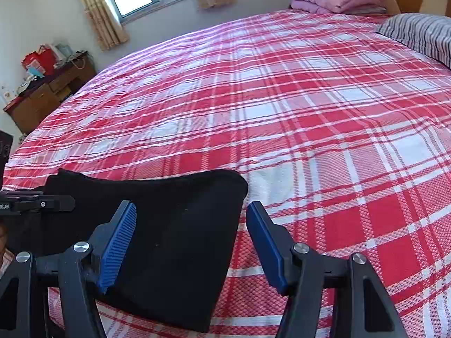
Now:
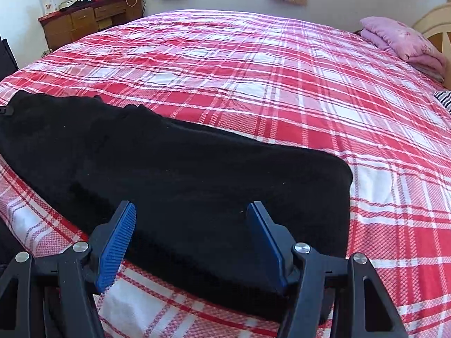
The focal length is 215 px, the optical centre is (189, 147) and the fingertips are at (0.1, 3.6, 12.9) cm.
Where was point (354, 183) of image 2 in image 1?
[248, 191]
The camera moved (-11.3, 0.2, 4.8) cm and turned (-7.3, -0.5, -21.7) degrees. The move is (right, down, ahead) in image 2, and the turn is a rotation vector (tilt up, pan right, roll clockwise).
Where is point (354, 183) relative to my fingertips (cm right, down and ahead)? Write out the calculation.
Match in image 1: (248, 191)
Lens distortion: too large to triangulate
Depth by eye ≈ 15.5 cm
Right of the camera ≈ 15.4 cm
Down from the camera ≈ 3.3 cm
From the fingertips = (right, down, depth) - fingertips = (15.4, 3.3, 15.5) - (0.1, 3.6, 12.9) = (15.3, -0.3, 2.6) cm
Is that point where the fingertips would close? no
